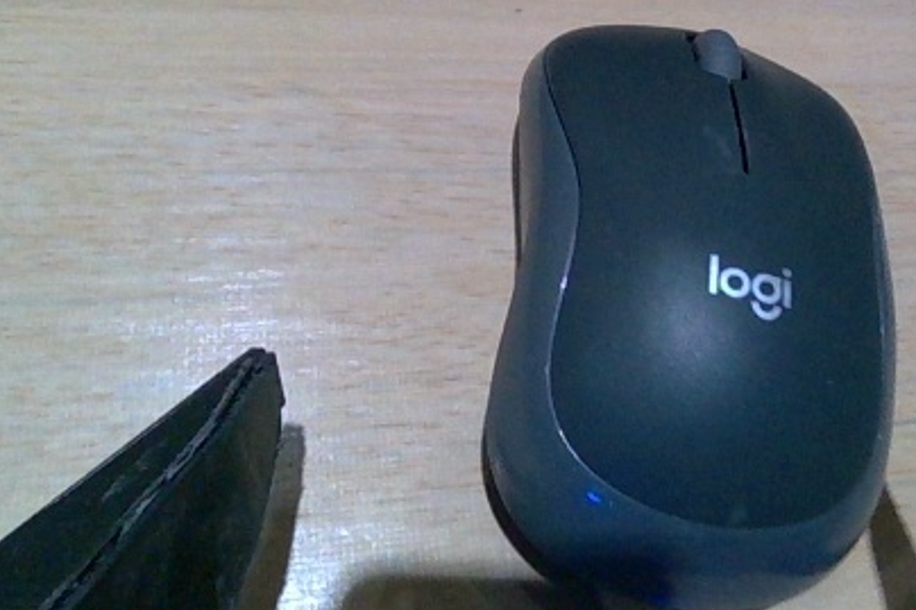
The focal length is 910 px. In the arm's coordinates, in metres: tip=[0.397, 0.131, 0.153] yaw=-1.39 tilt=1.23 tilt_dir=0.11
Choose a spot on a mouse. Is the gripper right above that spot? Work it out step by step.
Mouse: pixel (692, 311)
Going straight down, the gripper lands at: (626, 407)
Gap right in the image: about 0.008 m
Gap up in the image: about 0.011 m
Image right, in the arm's axes = (cos(yaw), sin(yaw)) = (cos(-1.39), sin(-1.39)) = (0.180, -0.984)
Image up, in the arm's axes = (-sin(yaw), cos(yaw)) = (0.984, 0.180)
Move = gap right * image right + gap up * image up = 0.008 * (0.180, -0.984) + 0.011 * (0.984, 0.180) = (0.012, -0.006) m
New position = tip + move = (0.397, 0.131) + (0.012, -0.006) = (0.409, 0.125) m
Length of the move = sqrt(0.012^2 + (-0.006)^2) = 0.013 m
Lined up (within 0.02 m)? 0.013 < 0.02, so yes
